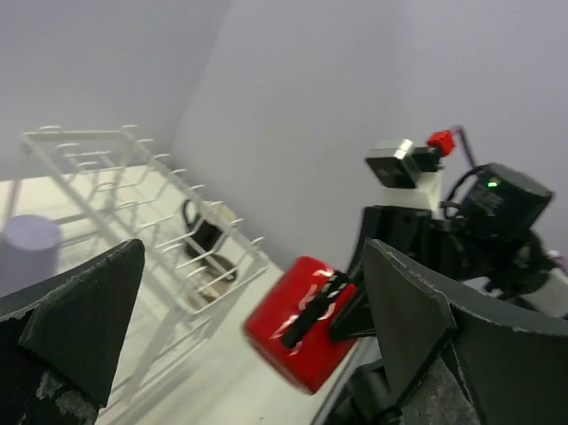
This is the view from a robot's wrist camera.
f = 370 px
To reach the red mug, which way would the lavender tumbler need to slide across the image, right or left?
right
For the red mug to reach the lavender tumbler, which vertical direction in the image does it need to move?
up
